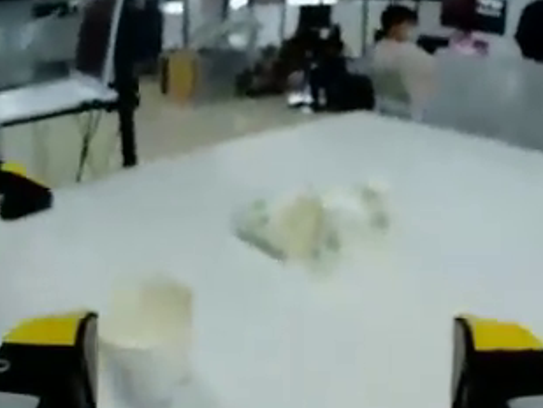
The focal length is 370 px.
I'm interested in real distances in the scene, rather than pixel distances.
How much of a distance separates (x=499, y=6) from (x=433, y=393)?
10.507 ft

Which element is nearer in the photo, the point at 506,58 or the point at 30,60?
the point at 506,58

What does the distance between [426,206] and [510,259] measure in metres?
0.18

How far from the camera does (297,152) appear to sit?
0.82 meters

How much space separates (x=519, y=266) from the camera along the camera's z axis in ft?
1.31

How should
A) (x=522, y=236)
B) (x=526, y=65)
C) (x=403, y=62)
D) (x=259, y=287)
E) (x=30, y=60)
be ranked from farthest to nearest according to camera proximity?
(x=30, y=60) > (x=403, y=62) > (x=526, y=65) > (x=522, y=236) > (x=259, y=287)

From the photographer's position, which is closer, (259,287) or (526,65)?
(259,287)

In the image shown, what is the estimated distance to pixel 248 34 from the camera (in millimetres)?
5358

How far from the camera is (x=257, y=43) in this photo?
5405mm

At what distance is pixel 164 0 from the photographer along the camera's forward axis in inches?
201.95

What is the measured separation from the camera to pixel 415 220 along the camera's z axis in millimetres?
526

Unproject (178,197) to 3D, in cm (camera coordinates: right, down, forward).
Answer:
(-15.1, -0.8, 59.3)

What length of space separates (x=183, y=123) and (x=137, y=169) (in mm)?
3901

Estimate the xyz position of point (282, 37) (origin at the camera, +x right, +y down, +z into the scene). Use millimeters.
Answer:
(168, -2553, 5352)

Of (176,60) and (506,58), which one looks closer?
(506,58)

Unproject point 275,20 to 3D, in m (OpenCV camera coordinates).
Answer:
(0.058, -2.820, 5.258)

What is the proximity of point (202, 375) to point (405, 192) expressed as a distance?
472mm

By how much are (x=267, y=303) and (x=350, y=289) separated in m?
0.09

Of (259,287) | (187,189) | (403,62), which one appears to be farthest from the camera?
(403,62)

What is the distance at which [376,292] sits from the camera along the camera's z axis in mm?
378

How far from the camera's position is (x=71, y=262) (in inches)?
15.87

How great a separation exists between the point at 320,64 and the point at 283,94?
35.62 inches

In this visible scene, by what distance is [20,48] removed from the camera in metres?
4.65
